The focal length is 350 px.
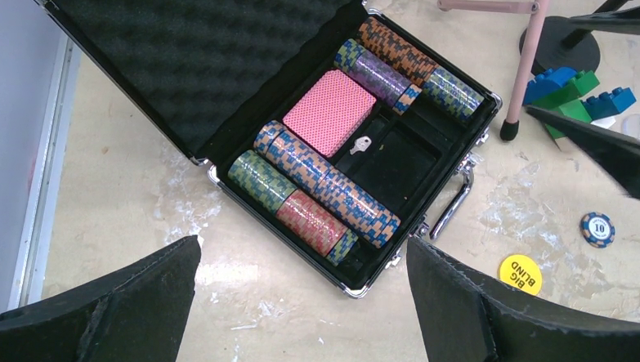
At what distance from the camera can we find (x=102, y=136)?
1.343ft

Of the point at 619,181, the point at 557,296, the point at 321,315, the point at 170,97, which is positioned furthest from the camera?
the point at 557,296

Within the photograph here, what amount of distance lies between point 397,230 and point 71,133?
1.272 feet

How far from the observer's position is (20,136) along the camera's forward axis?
0.415 metres

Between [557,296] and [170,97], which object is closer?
[170,97]

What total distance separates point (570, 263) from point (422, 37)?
0.343 metres

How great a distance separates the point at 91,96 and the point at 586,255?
0.626m

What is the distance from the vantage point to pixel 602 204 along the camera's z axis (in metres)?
0.435

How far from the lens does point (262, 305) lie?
37.0cm

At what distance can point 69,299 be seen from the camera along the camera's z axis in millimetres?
81

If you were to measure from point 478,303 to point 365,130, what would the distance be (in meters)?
0.360

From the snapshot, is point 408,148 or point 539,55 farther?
point 539,55

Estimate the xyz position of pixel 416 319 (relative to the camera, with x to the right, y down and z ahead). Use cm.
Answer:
(10.5, 15.0, 37.8)

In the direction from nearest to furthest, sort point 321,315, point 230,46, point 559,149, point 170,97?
point 170,97 < point 230,46 < point 321,315 < point 559,149

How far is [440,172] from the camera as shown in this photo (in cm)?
38.7

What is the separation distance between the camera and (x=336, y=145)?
1.315 feet

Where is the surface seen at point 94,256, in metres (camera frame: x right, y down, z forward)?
(-0.240, 0.080, 0.371)

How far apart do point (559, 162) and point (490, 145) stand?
0.093 meters

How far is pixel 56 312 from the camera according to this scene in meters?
0.072

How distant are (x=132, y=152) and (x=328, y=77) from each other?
0.246m

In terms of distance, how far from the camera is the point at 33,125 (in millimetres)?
427

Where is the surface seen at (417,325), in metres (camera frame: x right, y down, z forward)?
(0.106, 0.157, 0.377)

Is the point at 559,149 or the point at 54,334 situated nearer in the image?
the point at 54,334
